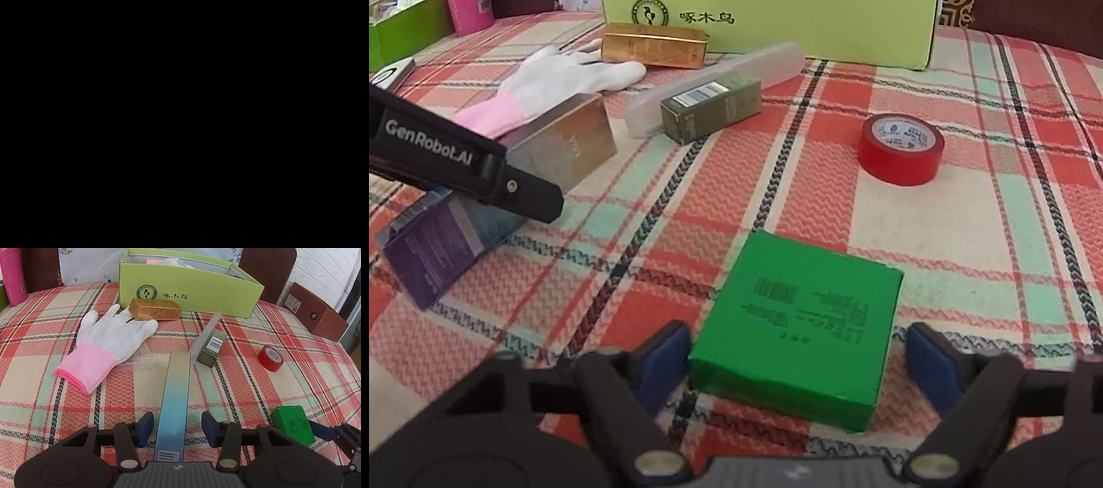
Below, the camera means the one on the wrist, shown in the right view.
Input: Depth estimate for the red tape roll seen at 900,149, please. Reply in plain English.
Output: The camera is 23.8 cm from the red tape roll seen at 900,149.
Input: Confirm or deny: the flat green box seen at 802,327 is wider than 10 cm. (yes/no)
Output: no
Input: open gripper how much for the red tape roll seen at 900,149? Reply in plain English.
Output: About 4.4 cm, judging by the image.
